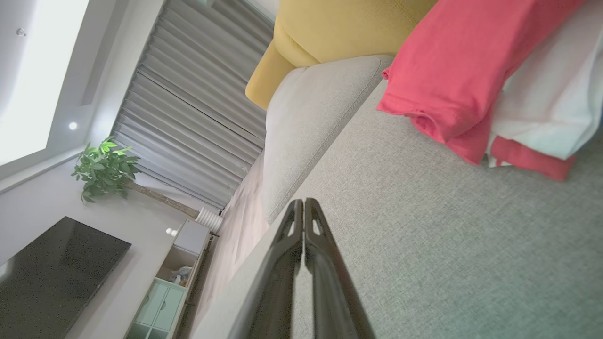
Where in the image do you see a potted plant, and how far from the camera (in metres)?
(106,166), 2.789 metres

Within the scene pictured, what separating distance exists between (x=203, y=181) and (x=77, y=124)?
1.830 m

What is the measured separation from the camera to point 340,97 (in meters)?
0.577

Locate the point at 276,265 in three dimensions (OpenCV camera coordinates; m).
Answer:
(-0.007, 0.023, 0.069)

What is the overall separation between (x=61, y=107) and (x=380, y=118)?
12.803ft

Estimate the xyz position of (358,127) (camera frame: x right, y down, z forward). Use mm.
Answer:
(83, -88, 340)

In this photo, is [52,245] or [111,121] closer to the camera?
[52,245]

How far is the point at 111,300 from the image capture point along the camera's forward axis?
2088 mm

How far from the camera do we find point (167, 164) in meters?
3.719

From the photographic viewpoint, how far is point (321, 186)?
1.090 ft

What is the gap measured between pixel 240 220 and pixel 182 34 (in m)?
2.596

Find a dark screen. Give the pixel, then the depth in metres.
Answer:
[52, 273], 1.893 metres

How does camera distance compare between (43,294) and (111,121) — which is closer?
(43,294)

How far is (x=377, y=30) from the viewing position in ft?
1.705

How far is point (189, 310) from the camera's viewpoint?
2.476 m

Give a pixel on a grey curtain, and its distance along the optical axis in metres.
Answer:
(188,118), 3.463 metres

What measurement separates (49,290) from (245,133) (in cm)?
279.1

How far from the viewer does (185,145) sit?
3629mm

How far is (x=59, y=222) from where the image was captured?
2.255m

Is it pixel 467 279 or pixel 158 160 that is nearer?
pixel 467 279
